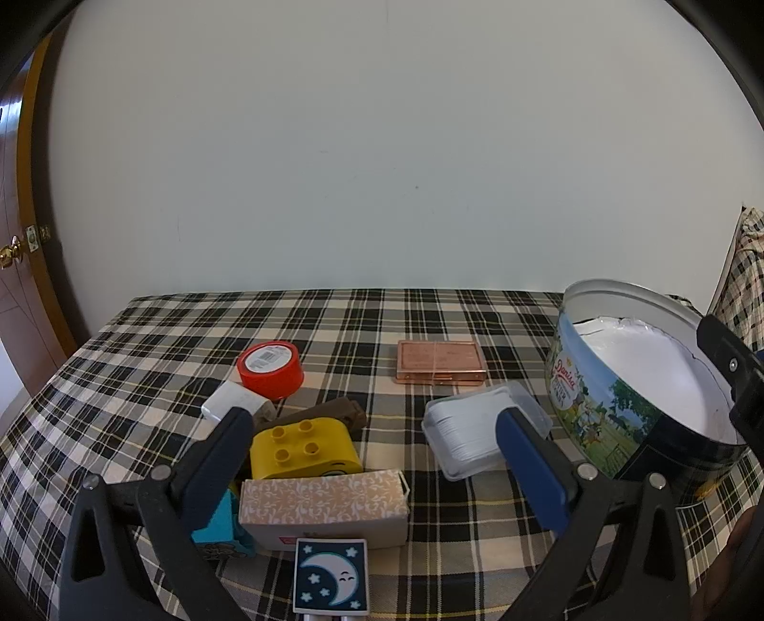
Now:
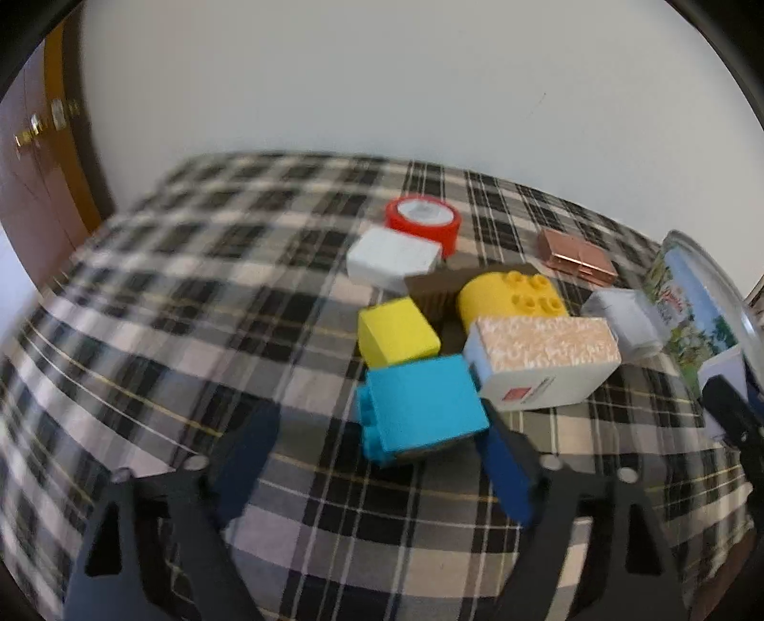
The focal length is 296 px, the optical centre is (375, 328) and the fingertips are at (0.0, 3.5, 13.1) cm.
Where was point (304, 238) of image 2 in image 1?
[189, 388]
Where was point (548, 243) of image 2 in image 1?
[398, 361]
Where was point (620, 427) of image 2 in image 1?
[448, 547]
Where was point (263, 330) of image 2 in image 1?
[151, 460]
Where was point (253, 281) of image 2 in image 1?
[150, 422]
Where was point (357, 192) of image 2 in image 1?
[243, 336]
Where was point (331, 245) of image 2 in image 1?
[204, 393]
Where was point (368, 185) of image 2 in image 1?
[255, 326]
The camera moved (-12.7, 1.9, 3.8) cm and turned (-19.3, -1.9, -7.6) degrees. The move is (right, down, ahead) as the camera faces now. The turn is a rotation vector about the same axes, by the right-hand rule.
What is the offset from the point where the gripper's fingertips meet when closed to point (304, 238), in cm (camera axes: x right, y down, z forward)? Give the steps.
In image 1: (189, 388)
Lens distortion: too large to triangulate
Depth by eye ≈ 23.3 cm
Right of the camera ≈ -5.9 cm
Down from the camera ≈ -7.5 cm
From the fingertips = (right, down, depth) - fingertips = (-5.9, -7.5, 23.3) - (0.0, 3.5, 13.1) = (-5.9, -11.0, 10.2) cm
Would closing now pinch that exact spot? no
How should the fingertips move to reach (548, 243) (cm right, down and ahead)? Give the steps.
In image 1: (398, 361)
Lens distortion: too large to triangulate
Depth by eye ≈ 23.4 cm
Right of the camera ≈ 16.2 cm
Down from the camera ≈ -7.9 cm
From the fingertips = (right, down, depth) - fingertips = (16.2, -7.9, 23.4) - (0.0, 3.5, 13.1) = (16.2, -11.4, 10.3) cm
Would closing now pinch that exact spot? no
